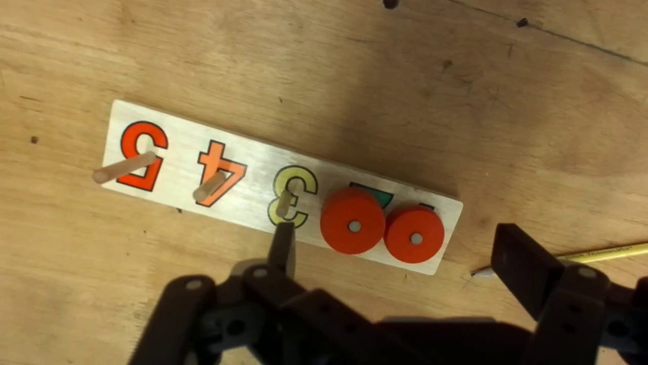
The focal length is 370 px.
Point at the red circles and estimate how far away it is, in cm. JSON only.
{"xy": [341, 226], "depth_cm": 20.5}
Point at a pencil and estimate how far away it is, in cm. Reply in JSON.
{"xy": [607, 252], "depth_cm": 24.4}
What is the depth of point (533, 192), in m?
0.24
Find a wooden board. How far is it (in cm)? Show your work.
Location: (256, 177)
Opposite edges: (266, 231), (289, 150)
Span in the image = √((289 − 266)² + (231 − 150)²) = 84 px
Physical span ≈ 5.3 cm
Distance = focal length × physical span ÷ span in the image = 370 × 5.3 ÷ 84 = 23.3 cm
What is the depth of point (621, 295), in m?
0.11
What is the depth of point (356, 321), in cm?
8.7
